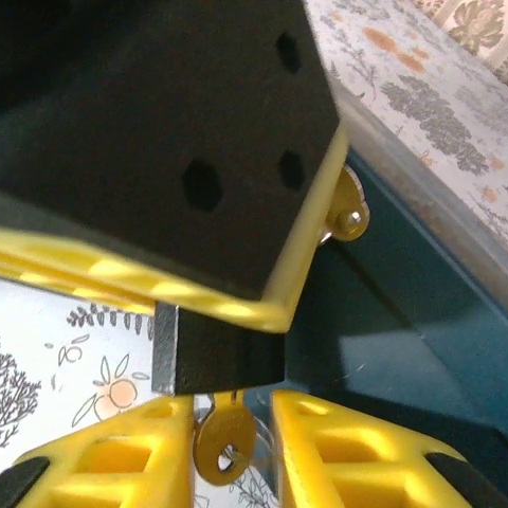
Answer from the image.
Q1. Which side, right or left, should the arm veer to deliberately nudge the tin seen at (417, 349)?
A1. right

Q2. If the robot turns its camera a little to the left, does the tin seen at (417, 349) move toward the middle of the view?
A2. no

